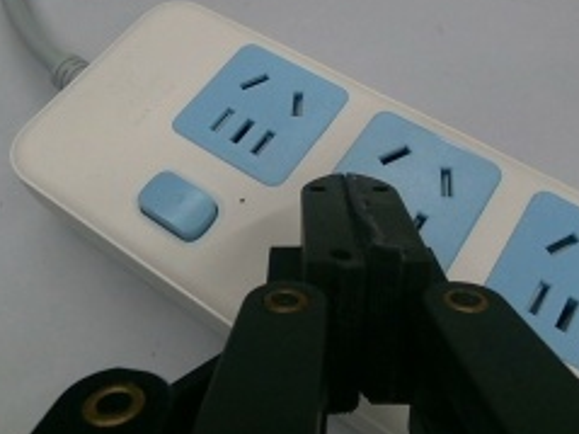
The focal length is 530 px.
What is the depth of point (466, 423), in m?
0.062
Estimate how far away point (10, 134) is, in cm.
17.0
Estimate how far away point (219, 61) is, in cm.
14.3
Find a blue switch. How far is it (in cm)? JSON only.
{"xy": [175, 207], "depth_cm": 12.0}
